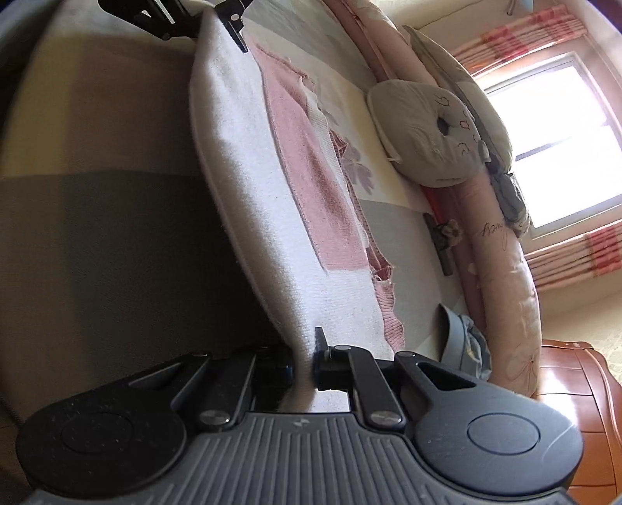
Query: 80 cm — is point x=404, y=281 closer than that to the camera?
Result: yes
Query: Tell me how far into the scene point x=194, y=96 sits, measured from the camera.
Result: I'd say 0.12 m.
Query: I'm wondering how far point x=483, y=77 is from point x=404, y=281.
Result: Somewhere around 2.55 m.
